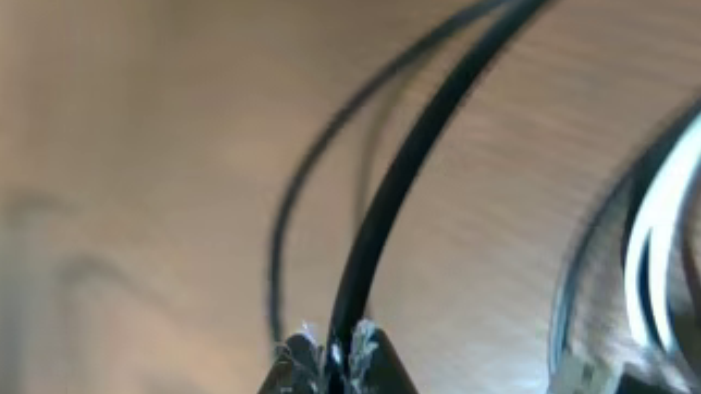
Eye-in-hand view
<question>camera to the point at (x=284, y=175) distance pls
In inches, please.</question>
<answer>10.4 in.</answer>
<question>Is the point at (x=72, y=392) set back farther from the camera than the point at (x=238, y=303)?</question>
<answer>Yep.</answer>
<question>Not the pixel distance, the real one: how far is the point at (x=434, y=238) from the point at (x=606, y=146) (inches)?</question>
<answer>2.3 in.</answer>
<question>Distance from the point at (x=238, y=303) to the point at (x=284, y=175) (inches)?</question>
<answer>2.1 in.</answer>
<question>Looking at this photo, is the point at (x=284, y=318) or the point at (x=434, y=238) farther from where the picture was taken?</question>
<answer>The point at (x=284, y=318).</answer>
<question>Range to the point at (x=606, y=146) (inches)?</question>
<answer>7.1 in.</answer>
<question>What's the camera's distance to the point at (x=192, y=170) (inches)?</question>
<answer>11.9 in.</answer>
<question>How far is the point at (x=72, y=392) from the point at (x=284, y=318) (inches)?</question>
<answer>6.4 in.</answer>
